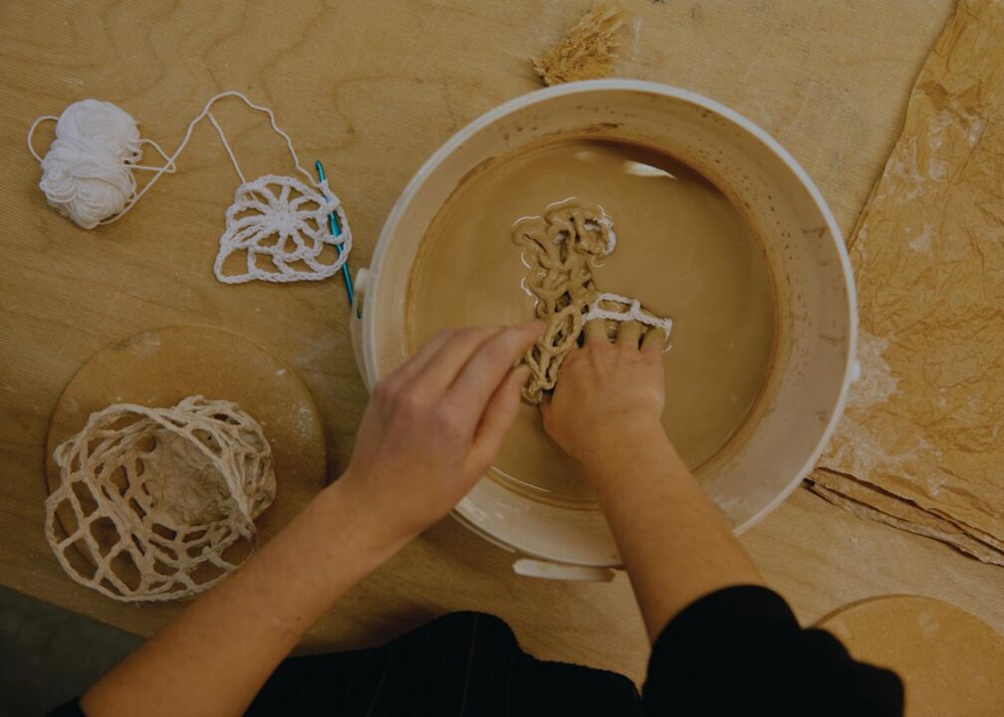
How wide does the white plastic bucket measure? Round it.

37 centimetres

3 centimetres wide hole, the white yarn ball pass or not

no

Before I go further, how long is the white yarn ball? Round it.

10 centimetres

